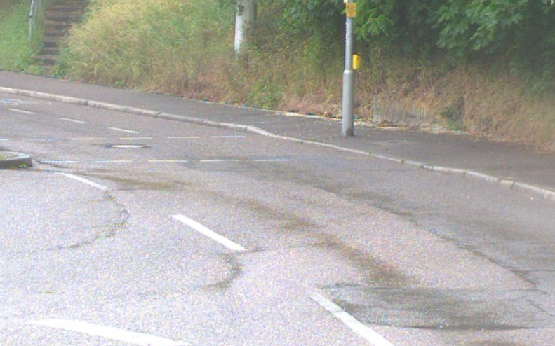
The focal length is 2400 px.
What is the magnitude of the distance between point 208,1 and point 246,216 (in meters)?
23.7

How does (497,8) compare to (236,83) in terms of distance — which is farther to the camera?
(236,83)

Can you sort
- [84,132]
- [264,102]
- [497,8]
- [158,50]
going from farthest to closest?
[158,50] → [264,102] → [84,132] → [497,8]

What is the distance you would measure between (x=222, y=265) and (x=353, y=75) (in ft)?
68.6

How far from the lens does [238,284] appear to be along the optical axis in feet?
54.2

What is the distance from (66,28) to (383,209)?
93.3 feet

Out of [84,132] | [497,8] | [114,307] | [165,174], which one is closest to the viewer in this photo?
[114,307]

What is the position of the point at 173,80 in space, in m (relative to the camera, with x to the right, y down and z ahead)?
(-1.89, -1.68, 43.82)

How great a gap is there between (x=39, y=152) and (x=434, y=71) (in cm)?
928

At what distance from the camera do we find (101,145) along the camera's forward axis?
105 ft

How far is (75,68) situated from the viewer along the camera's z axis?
47.3 metres

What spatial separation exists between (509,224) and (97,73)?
85.0 ft

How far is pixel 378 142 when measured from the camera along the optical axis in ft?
107

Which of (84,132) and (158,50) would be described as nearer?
(84,132)

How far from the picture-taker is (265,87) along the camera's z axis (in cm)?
4092

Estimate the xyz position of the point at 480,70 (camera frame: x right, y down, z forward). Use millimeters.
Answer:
(2997, -1506, 35421)

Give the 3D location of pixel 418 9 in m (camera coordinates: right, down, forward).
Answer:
(2.11, -2.43, 35.82)

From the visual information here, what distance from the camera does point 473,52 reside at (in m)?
35.9

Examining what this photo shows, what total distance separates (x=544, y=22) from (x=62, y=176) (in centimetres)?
896

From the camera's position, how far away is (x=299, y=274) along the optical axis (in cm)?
1686

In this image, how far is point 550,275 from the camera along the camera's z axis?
56.1ft

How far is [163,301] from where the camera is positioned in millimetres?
15315

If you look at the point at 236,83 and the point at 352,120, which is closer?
the point at 352,120
